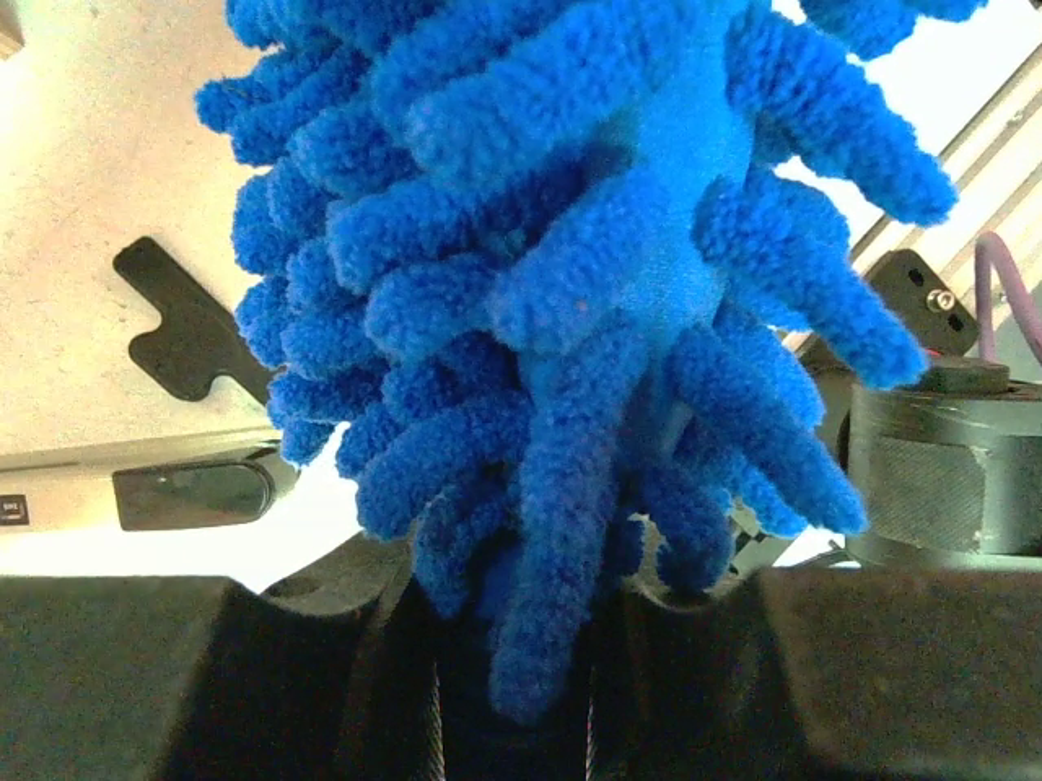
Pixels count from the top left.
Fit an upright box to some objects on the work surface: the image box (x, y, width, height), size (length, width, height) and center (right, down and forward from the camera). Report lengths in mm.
black plastic part: [114, 238, 158, 166]; [89, 40, 19]; [-152, -25, 288] mm

